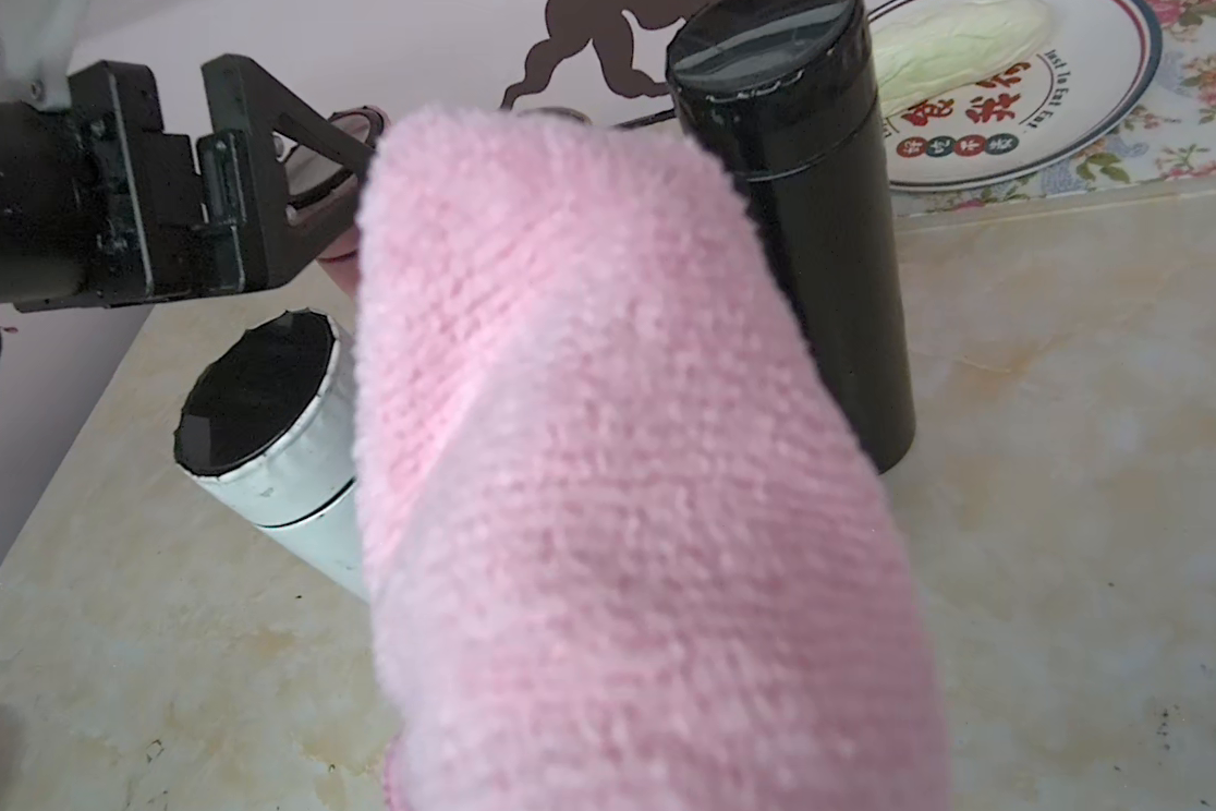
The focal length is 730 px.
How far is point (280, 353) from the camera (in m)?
0.240
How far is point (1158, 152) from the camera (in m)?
0.406
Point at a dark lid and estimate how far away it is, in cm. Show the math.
Pixel: (767, 65)
Endpoints: (674, 104), (870, 45)
Span in pixels = √((870 - 674)² + (104 - 45)²) = 205 px
True span ≈ 6.1 cm
Depth = focal length · true span / span in pixels = 730 · 6.1 / 205 = 21.7 cm
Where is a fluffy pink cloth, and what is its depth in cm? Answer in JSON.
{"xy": [651, 643], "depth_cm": 5.3}
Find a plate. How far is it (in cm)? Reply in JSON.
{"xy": [1029, 116], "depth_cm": 44.6}
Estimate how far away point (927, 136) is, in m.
0.471
